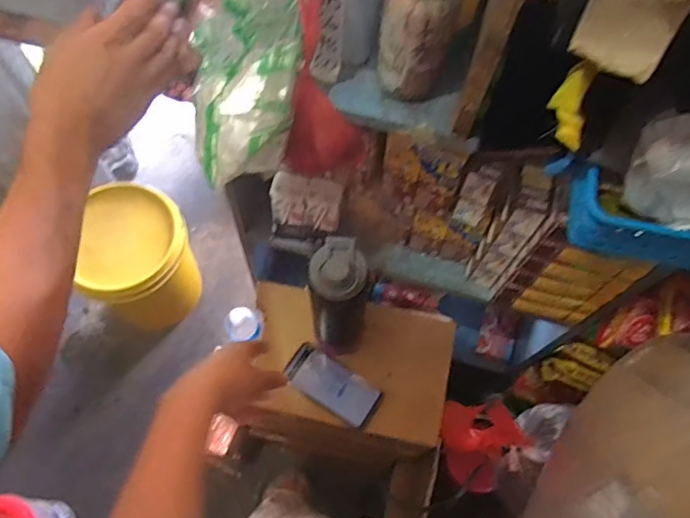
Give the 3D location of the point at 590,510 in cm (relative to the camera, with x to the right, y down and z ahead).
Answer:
(23.3, 24.0, 46.8)

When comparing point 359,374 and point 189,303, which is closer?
point 359,374

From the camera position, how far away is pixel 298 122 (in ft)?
1.806

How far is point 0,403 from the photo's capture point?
0.711 ft

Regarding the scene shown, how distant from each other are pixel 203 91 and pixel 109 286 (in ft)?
2.585

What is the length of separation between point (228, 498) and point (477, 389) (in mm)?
670

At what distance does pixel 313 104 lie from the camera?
20.79 inches

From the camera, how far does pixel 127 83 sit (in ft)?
1.546

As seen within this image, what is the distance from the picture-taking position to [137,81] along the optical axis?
0.477 m

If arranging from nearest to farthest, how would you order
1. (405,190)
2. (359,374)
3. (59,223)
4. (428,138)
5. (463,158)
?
1. (59,223)
2. (428,138)
3. (463,158)
4. (405,190)
5. (359,374)

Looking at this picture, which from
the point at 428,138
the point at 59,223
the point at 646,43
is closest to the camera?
the point at 646,43

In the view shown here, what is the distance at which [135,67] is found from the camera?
0.472m

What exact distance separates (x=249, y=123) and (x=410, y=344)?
1.561 ft

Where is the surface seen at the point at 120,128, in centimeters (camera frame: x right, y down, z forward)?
(-20.9, -11.8, 47.9)

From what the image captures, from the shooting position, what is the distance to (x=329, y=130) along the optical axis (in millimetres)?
538

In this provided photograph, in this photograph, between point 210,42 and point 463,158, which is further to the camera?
point 463,158

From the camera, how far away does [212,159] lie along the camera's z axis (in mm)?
473

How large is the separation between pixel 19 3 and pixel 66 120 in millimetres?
209

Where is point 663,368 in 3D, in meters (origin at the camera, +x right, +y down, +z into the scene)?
(0.336, 0.118, 0.541)

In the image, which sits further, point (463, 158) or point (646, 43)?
point (463, 158)

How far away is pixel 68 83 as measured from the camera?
439 millimetres

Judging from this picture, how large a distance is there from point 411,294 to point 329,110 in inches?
18.78

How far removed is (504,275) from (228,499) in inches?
35.55
